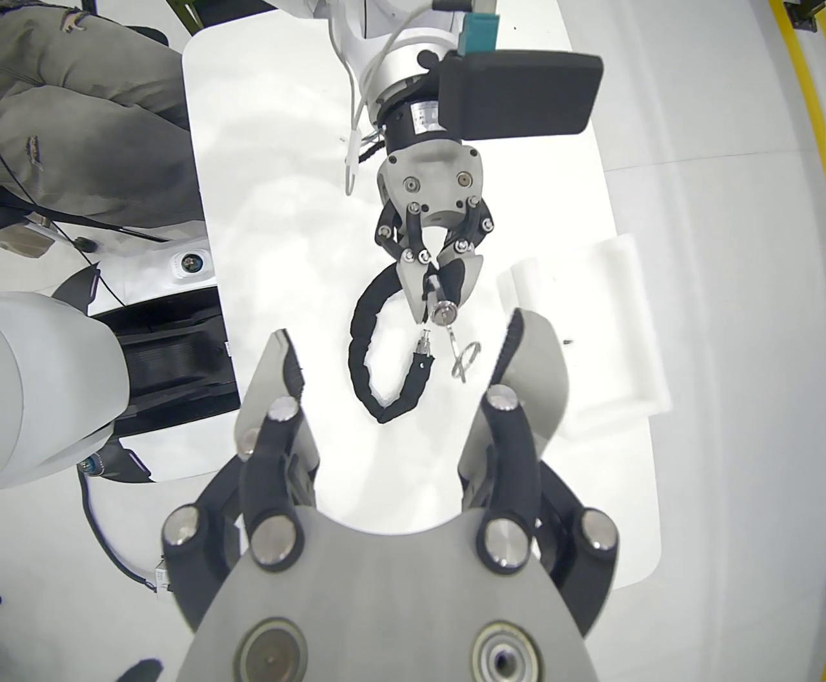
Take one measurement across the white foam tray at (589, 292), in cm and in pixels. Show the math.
Real size ≈ 26.4 cm
Edge pixels: (563, 252), (608, 432)
Size in pixels = √((608 - 563)² + (432 - 252)²) = 186 px
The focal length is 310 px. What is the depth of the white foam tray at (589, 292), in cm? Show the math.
Distance from the camera = focal length · real size / size in pixels = 310 · 26.4 / 186 = 44.0 cm
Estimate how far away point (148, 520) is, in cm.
110.8
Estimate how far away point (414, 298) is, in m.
0.229
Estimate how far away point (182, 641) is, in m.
1.128
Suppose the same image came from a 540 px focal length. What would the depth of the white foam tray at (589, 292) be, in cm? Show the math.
Distance from the camera = focal length · real size / size in pixels = 540 · 26.4 / 186 = 76.6 cm
